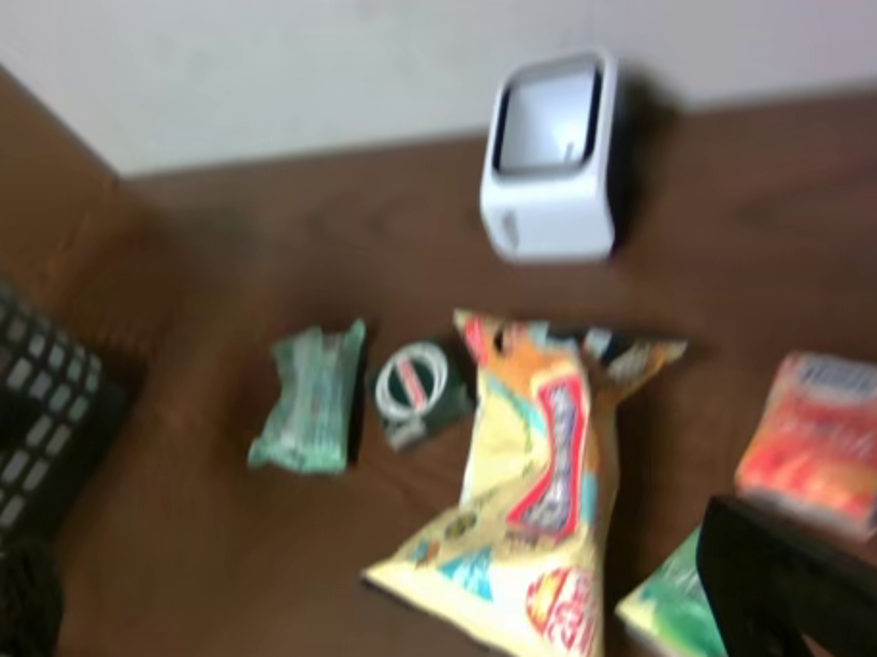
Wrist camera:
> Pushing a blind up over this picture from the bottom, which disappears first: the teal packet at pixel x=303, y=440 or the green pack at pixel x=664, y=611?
The green pack.
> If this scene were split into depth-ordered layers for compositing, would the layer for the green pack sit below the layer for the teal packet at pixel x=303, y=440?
No.
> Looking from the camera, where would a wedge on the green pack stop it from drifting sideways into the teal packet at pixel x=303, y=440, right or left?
Left.
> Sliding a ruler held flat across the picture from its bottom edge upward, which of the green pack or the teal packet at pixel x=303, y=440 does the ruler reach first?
The green pack.
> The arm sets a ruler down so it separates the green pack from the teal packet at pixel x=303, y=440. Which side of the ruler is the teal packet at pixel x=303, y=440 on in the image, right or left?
Left.
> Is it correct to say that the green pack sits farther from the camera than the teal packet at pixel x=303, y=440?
No.
